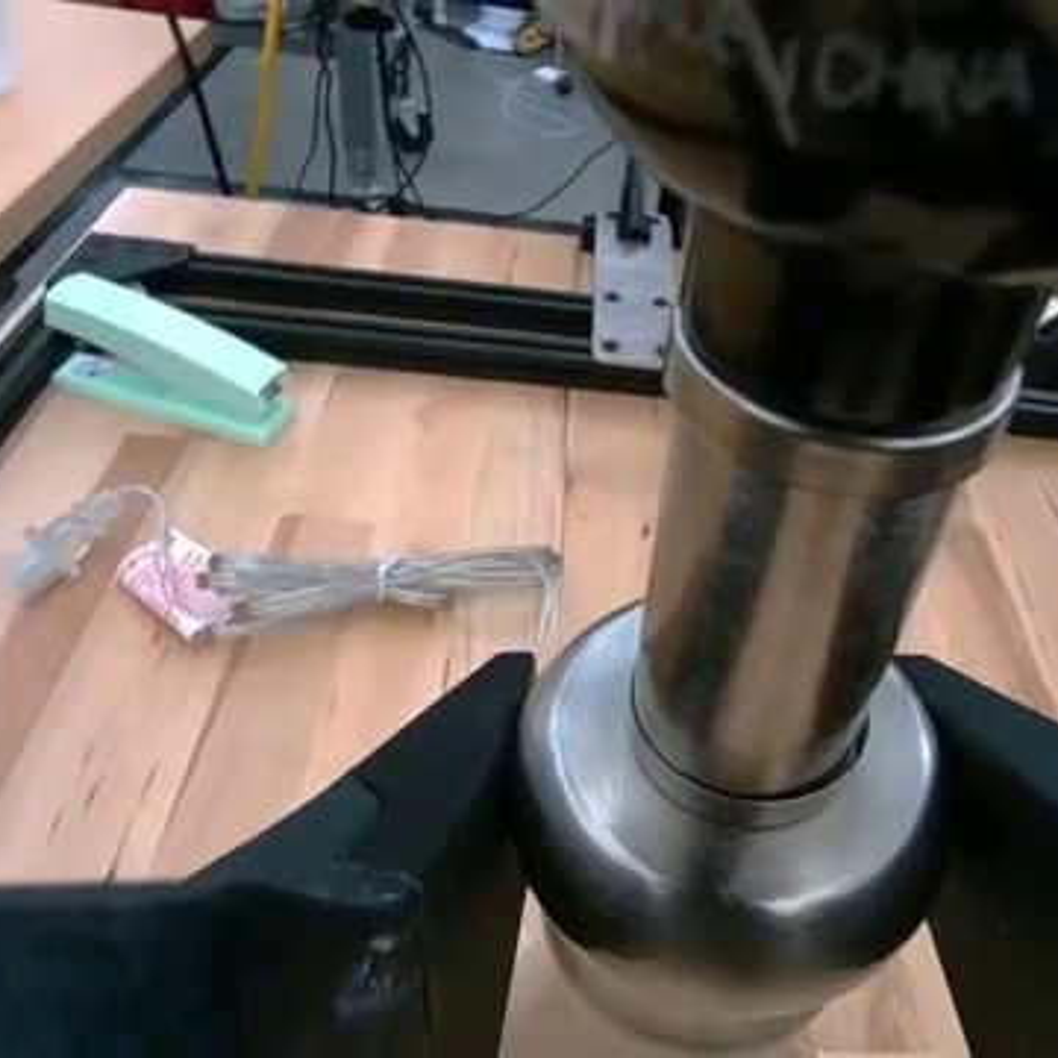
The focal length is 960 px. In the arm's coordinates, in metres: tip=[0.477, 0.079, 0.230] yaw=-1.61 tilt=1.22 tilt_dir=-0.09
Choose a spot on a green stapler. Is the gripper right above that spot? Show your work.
Green stapler: at (166, 351)
Going straight down, the gripper lands: below the picture
Gap right in the picture: about -0.197 m
Gap up in the picture: about 0.288 m
Picture right, in the arm's axes = (cos(yaw), sin(yaw)) = (cos(-1.61), sin(-1.61)) = (-0.039, -0.999)
Picture up, in the arm's axes = (-sin(yaw), cos(yaw)) = (0.999, -0.039)
Move = gap right * picture right + gap up * picture up = -0.197 * (-0.039, -0.999) + 0.288 * (0.999, -0.039) = (0.295, 0.186) m
New position = tip + move = (0.477, 0.079) + (0.295, 0.186) = (0.772, 0.265) m
Length of the move = sqrt(0.295^2 + 0.186^2) = 0.349 m
Lined up (within 0.02 m)? 0.349 >= 0.02, so no
